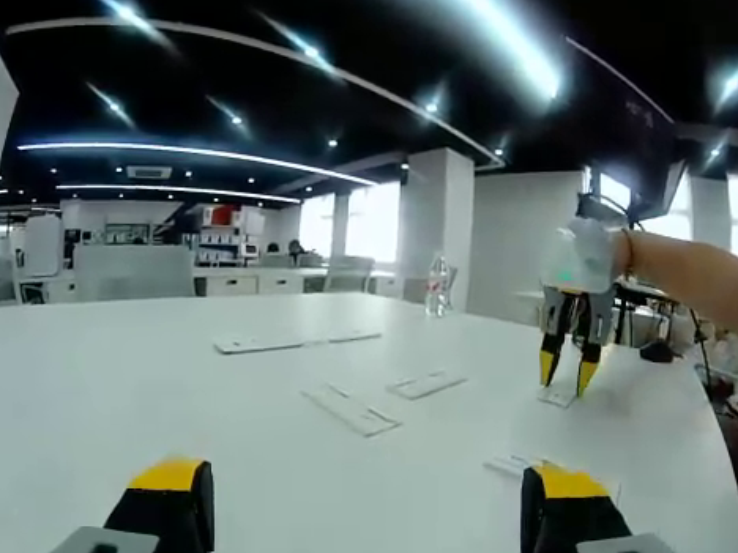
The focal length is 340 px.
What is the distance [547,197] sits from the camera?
4377 mm

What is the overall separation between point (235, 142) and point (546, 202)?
4.718 meters

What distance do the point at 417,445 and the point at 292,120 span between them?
175.20 inches

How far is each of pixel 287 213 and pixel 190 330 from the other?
604.4 cm

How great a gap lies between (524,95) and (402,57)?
127.9cm

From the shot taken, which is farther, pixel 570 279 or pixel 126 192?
pixel 126 192

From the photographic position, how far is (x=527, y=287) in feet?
14.880

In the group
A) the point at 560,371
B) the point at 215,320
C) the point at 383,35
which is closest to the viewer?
the point at 560,371

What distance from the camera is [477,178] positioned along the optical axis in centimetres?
530.4

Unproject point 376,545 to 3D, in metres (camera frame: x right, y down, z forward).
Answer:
(0.005, 0.135, 0.128)

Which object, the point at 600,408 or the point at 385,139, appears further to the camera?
the point at 385,139

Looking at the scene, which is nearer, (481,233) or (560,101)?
(560,101)

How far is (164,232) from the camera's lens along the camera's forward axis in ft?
17.699

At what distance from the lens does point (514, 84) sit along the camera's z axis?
8.614 ft

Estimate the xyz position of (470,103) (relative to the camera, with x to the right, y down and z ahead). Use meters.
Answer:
(1.101, -1.905, 3.161)

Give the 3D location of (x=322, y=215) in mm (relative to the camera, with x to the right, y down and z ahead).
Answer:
(-857, -1154, 6120)

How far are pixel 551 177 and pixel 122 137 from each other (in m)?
6.309

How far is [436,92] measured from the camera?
120.29 inches

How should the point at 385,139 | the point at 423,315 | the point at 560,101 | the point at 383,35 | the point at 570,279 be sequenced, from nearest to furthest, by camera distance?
the point at 570,279 < the point at 423,315 < the point at 383,35 < the point at 560,101 < the point at 385,139

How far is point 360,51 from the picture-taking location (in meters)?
2.478

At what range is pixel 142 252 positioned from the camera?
0.959m

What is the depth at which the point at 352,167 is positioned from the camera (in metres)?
5.677

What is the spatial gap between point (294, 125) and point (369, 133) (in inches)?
40.89
